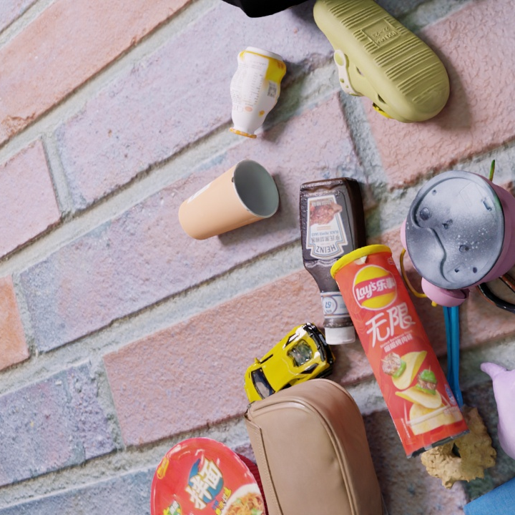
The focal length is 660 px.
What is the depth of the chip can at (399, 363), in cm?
69.1
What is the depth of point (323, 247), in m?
0.762
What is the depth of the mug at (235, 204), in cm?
85.3
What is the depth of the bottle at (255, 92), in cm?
82.7
